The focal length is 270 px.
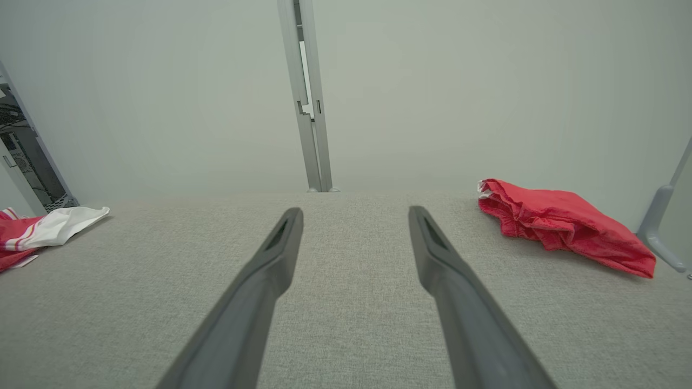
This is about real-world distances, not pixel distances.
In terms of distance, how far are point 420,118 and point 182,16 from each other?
669 mm

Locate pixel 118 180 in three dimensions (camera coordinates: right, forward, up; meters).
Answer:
(-0.811, 0.934, 0.044)

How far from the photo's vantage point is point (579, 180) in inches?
28.33

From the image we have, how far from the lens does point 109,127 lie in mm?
841

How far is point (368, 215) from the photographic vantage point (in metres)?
0.417

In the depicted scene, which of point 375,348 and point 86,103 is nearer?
point 375,348

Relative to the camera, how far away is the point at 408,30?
2.036 ft

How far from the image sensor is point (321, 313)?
0.258 meters

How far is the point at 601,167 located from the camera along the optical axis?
694mm

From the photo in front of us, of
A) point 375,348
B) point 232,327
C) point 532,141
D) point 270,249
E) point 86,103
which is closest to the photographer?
point 232,327

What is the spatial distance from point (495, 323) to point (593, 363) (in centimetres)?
23.7

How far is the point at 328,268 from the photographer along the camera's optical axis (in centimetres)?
31.1

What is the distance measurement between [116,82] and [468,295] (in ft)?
3.476

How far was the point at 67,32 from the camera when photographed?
0.714m

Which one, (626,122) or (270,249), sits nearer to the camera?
(270,249)

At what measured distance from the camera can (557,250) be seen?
0.315 meters

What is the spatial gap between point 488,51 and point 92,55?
1.083 m

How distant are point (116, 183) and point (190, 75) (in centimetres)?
53.5

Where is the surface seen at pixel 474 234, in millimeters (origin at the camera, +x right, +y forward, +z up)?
(173, 354, -55)

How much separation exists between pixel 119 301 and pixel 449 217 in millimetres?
432

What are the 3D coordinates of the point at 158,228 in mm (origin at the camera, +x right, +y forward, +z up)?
(-299, 424, -58)

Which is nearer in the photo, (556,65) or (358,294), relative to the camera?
(358,294)

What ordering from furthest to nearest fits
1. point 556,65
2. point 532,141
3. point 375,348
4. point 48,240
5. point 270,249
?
point 532,141 > point 556,65 > point 48,240 > point 375,348 > point 270,249
